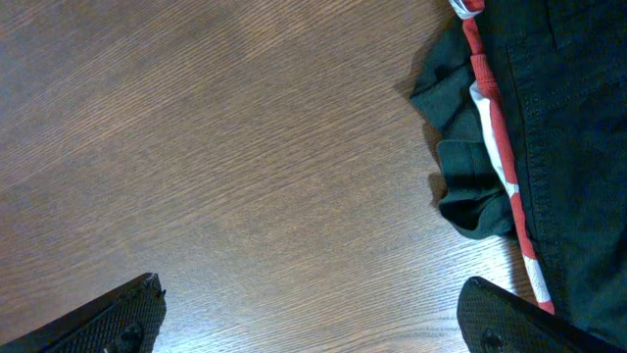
left or right to line up w/ the black garment at (x=475, y=207)?
[1] right [2] left
Answer:
1
left or right to line up w/ the cloth at (x=484, y=88)?
[1] left [2] right
Answer:
2
how much up/down does the arm need to go, in the gripper's own frame, to face the cloth at (x=484, y=88) straight on
[1] up 35 mm [2] down 35 mm
Answer:
1
